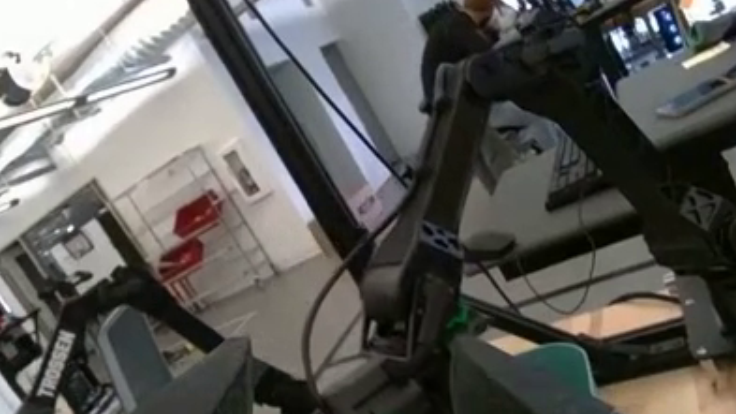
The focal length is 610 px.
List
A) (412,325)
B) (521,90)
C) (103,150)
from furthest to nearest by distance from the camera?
(103,150)
(521,90)
(412,325)

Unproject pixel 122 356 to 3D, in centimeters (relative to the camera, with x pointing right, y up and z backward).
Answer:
(-66.9, -40.7, -157.4)

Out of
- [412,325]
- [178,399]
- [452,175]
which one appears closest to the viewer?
[178,399]

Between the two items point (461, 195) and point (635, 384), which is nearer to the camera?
point (461, 195)

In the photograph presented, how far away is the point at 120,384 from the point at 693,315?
1350 millimetres

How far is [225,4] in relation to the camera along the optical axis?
0.70m

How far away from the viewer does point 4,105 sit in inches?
179.86

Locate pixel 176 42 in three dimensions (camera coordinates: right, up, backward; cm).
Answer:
(-160.0, 137.0, -505.2)

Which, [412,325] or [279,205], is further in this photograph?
[279,205]

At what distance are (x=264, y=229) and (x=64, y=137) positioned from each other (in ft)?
6.37

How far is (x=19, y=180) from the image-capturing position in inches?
197.71

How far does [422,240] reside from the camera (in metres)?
0.47

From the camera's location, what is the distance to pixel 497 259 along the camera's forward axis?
1.11 m

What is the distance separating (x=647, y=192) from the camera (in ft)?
2.03

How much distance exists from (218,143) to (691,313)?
4.87 metres

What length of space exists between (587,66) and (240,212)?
4.97 m

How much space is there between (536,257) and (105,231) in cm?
478.4

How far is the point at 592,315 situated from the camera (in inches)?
35.17

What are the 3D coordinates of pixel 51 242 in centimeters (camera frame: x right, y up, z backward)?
(-273.3, -30.0, -498.8)

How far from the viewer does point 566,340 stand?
2.393 ft

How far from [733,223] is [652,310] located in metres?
0.23

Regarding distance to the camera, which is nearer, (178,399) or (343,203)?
(178,399)

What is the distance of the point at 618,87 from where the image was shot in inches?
56.80
